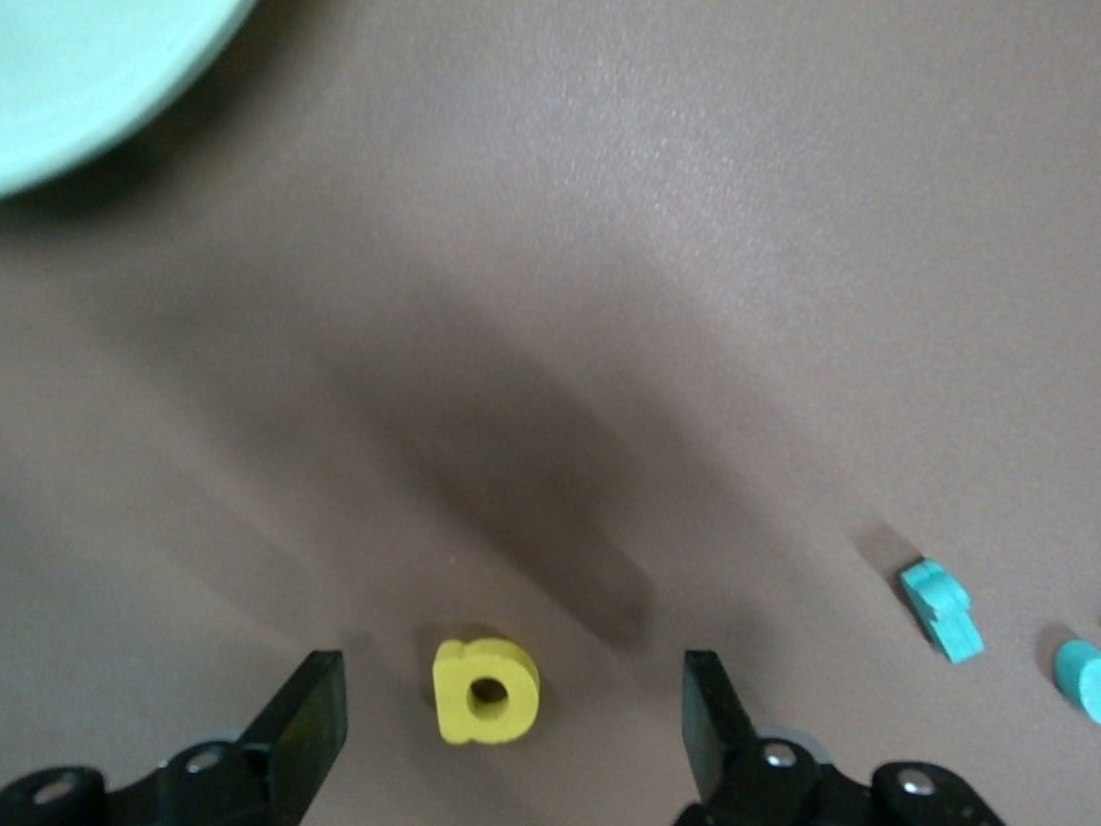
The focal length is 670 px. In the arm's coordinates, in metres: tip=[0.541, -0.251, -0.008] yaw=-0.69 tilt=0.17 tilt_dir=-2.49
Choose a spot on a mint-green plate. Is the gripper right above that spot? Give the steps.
Mint-green plate: at (90, 67)
Spot straight below the gripper: (514, 672)
Gap right in the picture ≈ -0.076 m
Gap up in the picture ≈ 0.137 m
Picture right, in the arm's axes = (cos(yaw), sin(yaw)) = (cos(-0.69), sin(-0.69)) = (0.771, -0.637)
Picture up, in the arm's axes = (-sin(yaw), cos(yaw)) = (0.637, 0.771)
Move = gap right × picture right + gap up × picture up = -0.076 × (0.771, -0.637) + 0.137 × (0.637, 0.771) = (0.029, 0.154) m
New position = tip + move = (0.541, -0.251) + (0.029, 0.154) = (0.570, -0.097) m
Length of the move = √(0.029² + 0.154²) = 0.157 m
Lined up (within 0.02 m)? 0.157 ≥ 0.02, so no
